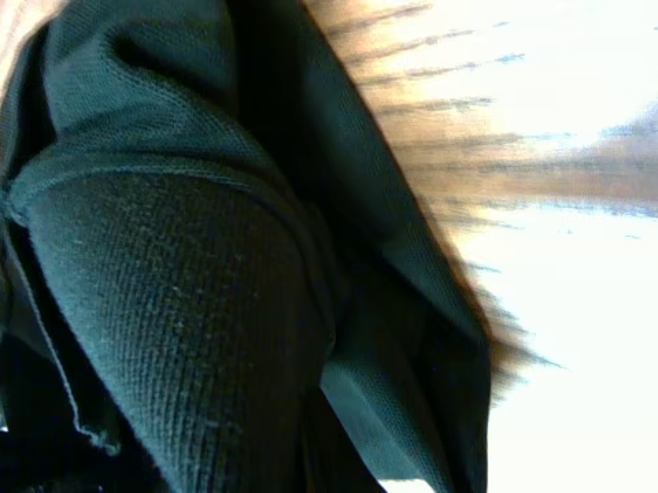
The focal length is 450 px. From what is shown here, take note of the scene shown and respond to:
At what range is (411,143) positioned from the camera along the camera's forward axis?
0.115m

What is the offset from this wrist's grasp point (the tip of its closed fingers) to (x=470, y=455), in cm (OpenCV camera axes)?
(4.5, 2.0, 2.4)

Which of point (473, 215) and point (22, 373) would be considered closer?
point (473, 215)

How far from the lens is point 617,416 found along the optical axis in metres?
0.112

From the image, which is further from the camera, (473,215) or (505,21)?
(473,215)

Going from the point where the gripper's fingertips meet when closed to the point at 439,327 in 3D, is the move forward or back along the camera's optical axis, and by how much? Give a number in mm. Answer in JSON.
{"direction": "forward", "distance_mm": 30}

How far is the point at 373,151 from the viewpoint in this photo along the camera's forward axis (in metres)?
0.118

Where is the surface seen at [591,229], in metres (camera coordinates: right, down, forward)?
(0.055, -0.004, 0.098)

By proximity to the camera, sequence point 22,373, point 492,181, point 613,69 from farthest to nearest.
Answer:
point 22,373 → point 492,181 → point 613,69

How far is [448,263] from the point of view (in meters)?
0.123

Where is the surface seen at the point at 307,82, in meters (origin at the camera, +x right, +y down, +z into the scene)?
(-0.006, -0.044, 0.119)

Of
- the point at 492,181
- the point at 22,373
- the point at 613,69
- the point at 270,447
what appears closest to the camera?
the point at 270,447

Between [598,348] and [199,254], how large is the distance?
93 mm

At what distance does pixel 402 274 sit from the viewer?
0.123 meters

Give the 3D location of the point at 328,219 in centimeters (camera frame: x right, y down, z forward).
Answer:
(0.0, -0.8, 12.6)

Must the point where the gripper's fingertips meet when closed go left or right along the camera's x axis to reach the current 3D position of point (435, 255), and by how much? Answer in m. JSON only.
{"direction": "right", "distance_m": 0.036}

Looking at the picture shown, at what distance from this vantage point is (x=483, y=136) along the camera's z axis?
103 mm

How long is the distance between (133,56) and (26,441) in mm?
136

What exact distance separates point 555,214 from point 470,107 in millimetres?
30

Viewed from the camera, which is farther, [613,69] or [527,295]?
[527,295]

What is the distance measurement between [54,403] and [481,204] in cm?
15.6

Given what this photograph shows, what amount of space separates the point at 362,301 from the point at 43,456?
0.124 metres

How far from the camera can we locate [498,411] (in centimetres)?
13.2

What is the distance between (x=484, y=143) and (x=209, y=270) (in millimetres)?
68

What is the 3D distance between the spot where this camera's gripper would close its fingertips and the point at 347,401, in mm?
35

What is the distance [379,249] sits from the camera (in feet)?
0.406

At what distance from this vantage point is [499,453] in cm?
13.8
